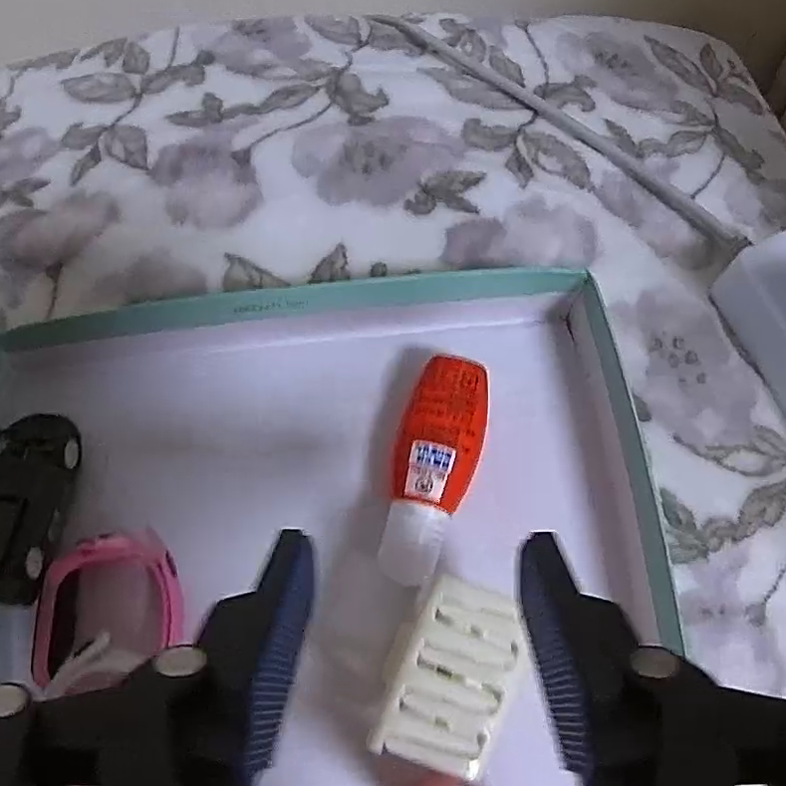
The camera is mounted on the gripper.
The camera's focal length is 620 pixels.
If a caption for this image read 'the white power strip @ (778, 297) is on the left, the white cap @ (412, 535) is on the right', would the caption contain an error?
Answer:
yes
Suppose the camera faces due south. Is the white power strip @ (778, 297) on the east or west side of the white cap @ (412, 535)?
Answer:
west
